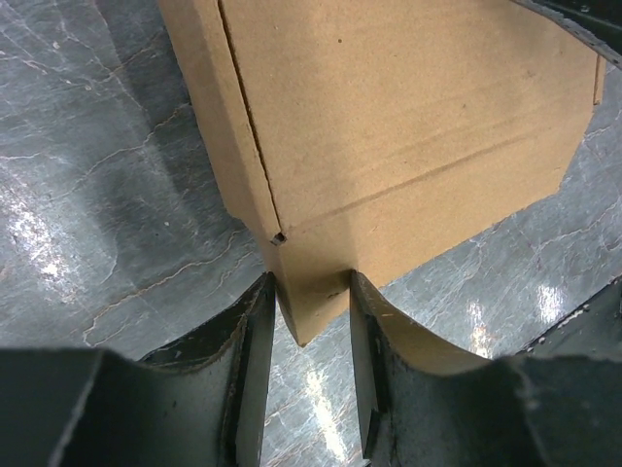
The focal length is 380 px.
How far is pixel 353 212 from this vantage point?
0.426 feet

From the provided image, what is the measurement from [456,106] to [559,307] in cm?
23.8

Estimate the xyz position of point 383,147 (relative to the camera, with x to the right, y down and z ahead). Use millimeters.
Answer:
(22, -29, 128)

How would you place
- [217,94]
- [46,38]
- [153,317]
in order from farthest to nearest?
[153,317] > [46,38] > [217,94]

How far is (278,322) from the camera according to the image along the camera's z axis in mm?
183

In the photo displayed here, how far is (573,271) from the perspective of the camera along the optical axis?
0.300 m

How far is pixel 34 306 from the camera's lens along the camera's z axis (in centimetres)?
13.5

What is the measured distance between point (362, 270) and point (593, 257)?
0.874 feet

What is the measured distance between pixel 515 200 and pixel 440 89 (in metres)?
0.081

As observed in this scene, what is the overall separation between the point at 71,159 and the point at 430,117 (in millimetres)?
127

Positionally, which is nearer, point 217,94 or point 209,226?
point 217,94

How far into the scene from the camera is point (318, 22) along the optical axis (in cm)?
10.7

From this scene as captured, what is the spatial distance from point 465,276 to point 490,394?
0.216 metres

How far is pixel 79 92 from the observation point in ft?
0.425

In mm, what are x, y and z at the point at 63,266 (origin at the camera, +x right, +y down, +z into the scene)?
(-92, 11, 137)

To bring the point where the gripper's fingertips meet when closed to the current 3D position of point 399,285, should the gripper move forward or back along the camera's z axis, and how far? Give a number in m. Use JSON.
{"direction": "forward", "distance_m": 0.066}

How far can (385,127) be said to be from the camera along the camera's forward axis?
0.126 m

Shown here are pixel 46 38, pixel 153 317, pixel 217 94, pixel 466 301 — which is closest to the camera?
pixel 217 94

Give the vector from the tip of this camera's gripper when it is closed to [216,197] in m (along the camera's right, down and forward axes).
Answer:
(-0.039, -0.035, 0.009)

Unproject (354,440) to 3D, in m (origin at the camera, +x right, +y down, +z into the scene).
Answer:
(0.021, 0.119, 0.219)

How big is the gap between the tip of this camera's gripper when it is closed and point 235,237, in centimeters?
4.1

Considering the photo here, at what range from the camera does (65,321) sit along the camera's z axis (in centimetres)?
14.0

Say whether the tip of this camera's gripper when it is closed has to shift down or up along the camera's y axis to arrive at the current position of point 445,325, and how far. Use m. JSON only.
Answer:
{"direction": "down", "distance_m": 0.038}

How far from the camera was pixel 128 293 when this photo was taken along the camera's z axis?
0.149 meters

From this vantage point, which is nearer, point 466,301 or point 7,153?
point 7,153

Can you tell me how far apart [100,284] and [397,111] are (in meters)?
0.126

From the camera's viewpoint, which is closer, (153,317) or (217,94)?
(217,94)
